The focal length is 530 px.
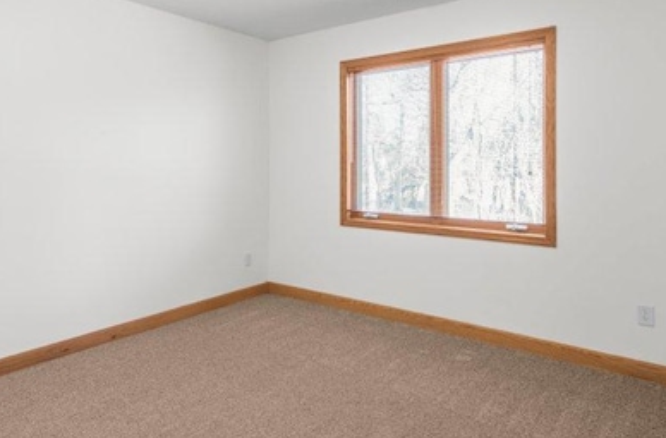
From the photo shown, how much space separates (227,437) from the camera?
2.47m

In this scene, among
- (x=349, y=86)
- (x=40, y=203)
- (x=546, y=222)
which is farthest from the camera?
(x=349, y=86)

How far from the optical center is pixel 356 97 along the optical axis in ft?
15.0

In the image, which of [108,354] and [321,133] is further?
[321,133]

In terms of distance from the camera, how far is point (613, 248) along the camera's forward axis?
11.4ft

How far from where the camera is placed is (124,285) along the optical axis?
3728 millimetres

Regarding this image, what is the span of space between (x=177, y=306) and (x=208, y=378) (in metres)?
1.22

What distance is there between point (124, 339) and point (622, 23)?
379 cm

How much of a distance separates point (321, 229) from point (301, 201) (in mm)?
329

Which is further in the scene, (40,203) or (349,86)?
(349,86)

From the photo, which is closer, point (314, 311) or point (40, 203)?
point (40, 203)

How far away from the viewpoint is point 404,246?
4318 mm

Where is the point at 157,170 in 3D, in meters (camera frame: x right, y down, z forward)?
(-1.37, -0.37, 3.93)

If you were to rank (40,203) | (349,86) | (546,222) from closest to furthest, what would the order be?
(40,203) < (546,222) < (349,86)

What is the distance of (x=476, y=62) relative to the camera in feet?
13.0

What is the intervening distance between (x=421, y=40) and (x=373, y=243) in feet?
5.39

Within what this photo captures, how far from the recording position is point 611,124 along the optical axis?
11.2 ft

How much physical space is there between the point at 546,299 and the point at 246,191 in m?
2.52

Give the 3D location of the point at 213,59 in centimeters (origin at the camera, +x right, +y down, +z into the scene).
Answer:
(-103, -138, 436)

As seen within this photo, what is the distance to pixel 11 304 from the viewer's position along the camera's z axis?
9.92 feet

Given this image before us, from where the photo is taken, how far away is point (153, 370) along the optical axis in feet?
10.4

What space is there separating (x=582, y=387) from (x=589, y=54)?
6.41ft

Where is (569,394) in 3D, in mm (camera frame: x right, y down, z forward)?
(1225, 916, 3134)
